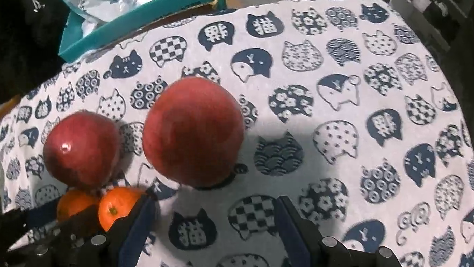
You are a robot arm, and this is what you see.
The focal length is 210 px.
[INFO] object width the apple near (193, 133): 6 cm
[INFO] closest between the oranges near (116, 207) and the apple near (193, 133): the apple
